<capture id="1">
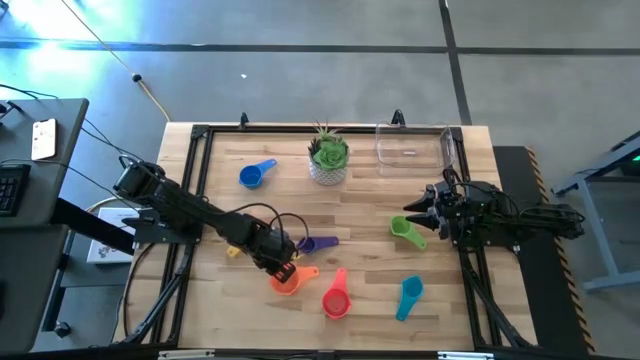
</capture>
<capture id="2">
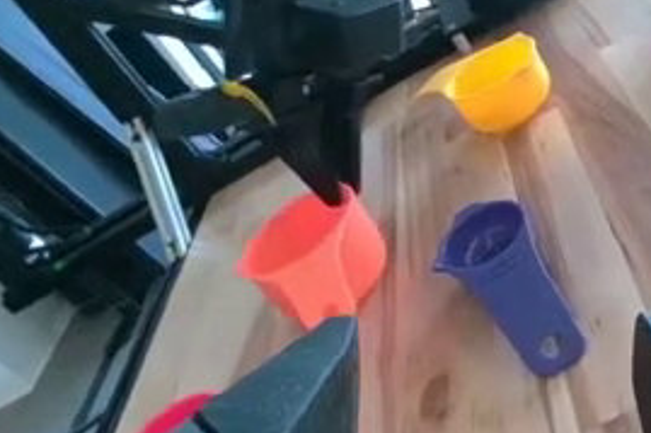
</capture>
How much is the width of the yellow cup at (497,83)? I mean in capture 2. Around 0.071 metres
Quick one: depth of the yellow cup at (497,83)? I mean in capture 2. Around 0.580 metres
